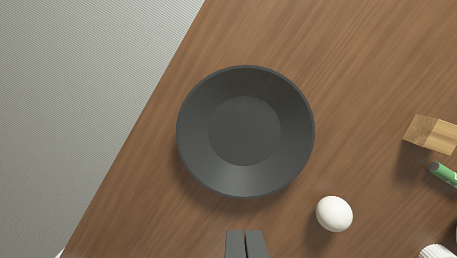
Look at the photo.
**Question:** Looking at the image, how far left or right of the fingertips is the plate near (245,131)? Tell me briefly.
**Answer:** 1.4 centimeters to the right, roughly.

**Question:** In which direction and by how much should the end effector translate sideways to align with the ball near (334,214)? Answer in a sentence.
**Answer:** My estimate is 11.0 centimeters to the right.

**Question:** wrist cam: the plate near (245,131) above or below the jaws' center line, how far
Tell me briefly.
**Answer:** Should be 2.5 centimeters up.

**Question:** For alignment with the battery near (443,173), what lateral step should the arm take? Tell me briefly.
**Answer:** Around 23.8 centimeters to the right.

**Question:** Check whether the end effector's approach axis comes within 5 centimeters of the spot at pixel (287,71).
**Answer:** No

**Question:** Are you pointing at the spot at pixel (304,181) closely enough that the miss is under 5 centimeters?
**Answer:** No

**Question:** Relative move from jaws to the block near (432,134)? Answer in a sentence.
**Answer:** The move is 20.1 centimeters to the right, 3.0 centimeters up and 11.3 centimeters forward.

**Question:** To get my fingers lined up with the spot at pixel (420,29), which way and how far do I move sideways? Tell me briefly.
**Answer:** Something like 19.4 centimeters to the right.

